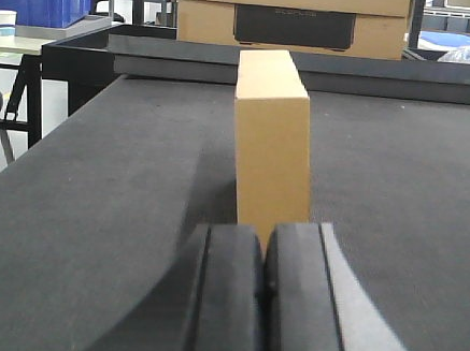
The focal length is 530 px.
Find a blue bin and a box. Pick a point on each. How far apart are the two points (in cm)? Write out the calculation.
Blue bin: pixel (45, 2), depth: about 169.3 cm
Box: pixel (272, 101), depth: about 35.2 cm
Offset in the image plane: about 74.5 cm
Depth offset = 169.3 - 35.2 = 134.1 cm
Straight-line distance = sqrt(offset in the image plane^2 + depth offset^2) = sqrt(74.5^2 + 134.1^2) = 153.4 cm
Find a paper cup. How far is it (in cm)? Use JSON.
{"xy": [2, 17], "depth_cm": 158.2}
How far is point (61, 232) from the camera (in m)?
0.46
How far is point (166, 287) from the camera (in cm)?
9.4
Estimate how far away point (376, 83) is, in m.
1.06
